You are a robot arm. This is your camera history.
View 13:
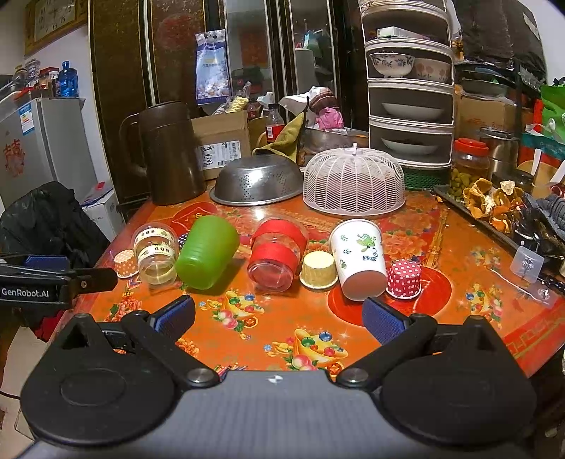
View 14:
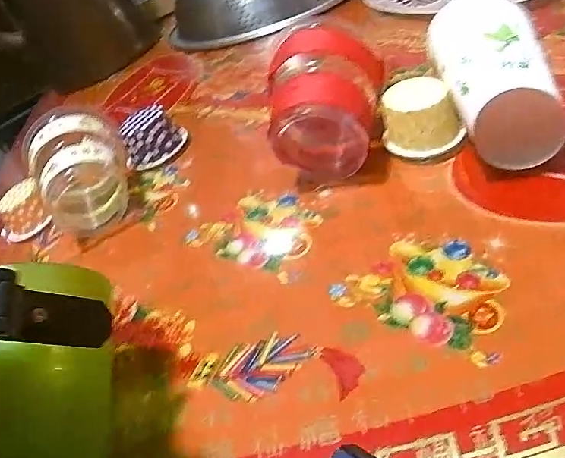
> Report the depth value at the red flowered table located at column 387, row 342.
22.2 centimetres.
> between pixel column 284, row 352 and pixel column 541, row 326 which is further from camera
Pixel column 284, row 352.
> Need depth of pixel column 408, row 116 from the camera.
28.8 centimetres.
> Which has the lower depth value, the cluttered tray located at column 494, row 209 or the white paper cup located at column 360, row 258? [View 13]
The white paper cup.
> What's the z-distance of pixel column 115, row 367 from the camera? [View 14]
26.0 centimetres.
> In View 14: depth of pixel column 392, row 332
22.6 centimetres.
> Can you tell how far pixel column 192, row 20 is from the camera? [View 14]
57.5 centimetres.
